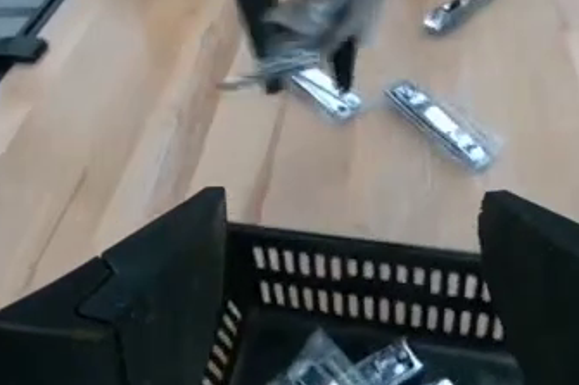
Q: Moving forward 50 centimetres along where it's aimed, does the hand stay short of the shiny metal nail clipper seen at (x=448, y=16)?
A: No
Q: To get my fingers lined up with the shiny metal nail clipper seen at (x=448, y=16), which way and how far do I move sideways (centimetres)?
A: Right 9.7 centimetres
